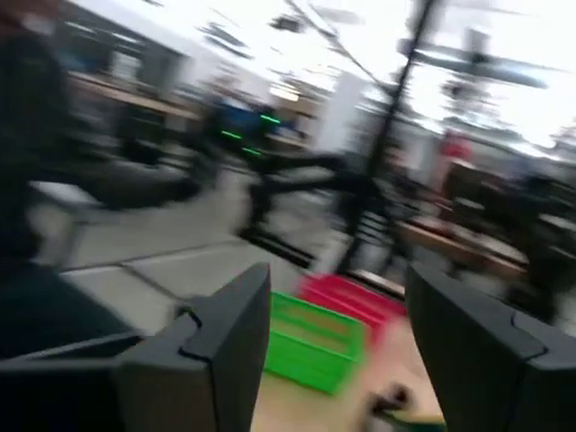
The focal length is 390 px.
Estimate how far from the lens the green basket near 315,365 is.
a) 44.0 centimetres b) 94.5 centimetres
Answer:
a
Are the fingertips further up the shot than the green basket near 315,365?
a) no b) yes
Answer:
b
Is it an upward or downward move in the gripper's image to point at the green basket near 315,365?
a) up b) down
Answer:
b
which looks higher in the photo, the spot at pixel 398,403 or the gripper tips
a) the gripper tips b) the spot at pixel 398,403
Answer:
a
